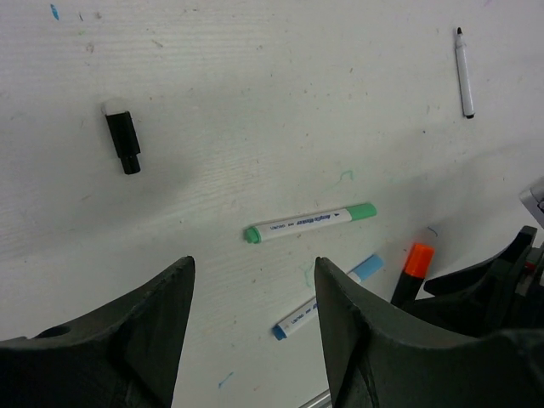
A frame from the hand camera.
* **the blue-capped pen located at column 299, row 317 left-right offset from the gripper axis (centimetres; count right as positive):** 2.8
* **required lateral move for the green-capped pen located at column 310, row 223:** right
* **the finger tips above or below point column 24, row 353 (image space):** above
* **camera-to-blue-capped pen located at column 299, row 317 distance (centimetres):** 28.8
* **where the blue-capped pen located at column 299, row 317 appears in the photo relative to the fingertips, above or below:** below
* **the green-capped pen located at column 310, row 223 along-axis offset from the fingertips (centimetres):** 8.3
